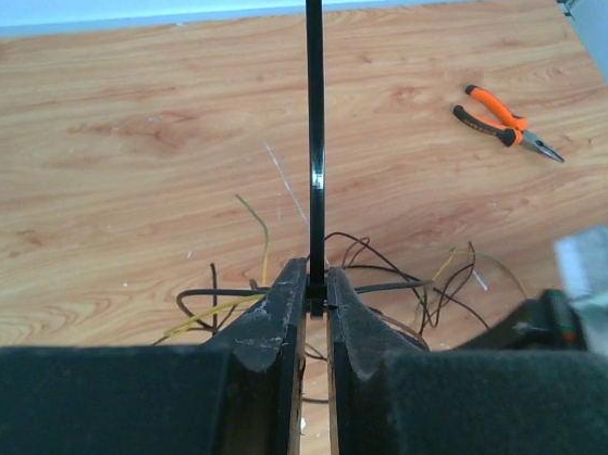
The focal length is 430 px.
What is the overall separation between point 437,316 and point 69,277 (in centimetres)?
37.0

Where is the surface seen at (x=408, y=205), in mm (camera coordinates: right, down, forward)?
(123, -26, 497)

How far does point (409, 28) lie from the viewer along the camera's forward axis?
1.967 ft

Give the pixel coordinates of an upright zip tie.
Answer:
[312, 118]

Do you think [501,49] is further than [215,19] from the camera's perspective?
Yes

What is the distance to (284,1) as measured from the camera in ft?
1.87

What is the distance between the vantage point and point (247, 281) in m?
0.43

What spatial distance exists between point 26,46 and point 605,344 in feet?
1.91

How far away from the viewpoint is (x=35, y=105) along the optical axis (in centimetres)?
44.8

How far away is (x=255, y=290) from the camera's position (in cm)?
42.7

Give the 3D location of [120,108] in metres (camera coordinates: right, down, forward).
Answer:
(-0.201, -0.131, 0.467)

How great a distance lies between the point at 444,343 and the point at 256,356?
41.9 cm

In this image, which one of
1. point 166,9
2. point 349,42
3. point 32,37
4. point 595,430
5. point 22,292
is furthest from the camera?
point 349,42

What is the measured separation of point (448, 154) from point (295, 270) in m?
0.45

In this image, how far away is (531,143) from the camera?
54.8 centimetres

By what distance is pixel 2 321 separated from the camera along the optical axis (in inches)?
14.76

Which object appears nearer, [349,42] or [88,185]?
[88,185]

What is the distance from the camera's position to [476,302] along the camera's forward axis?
47.1 cm
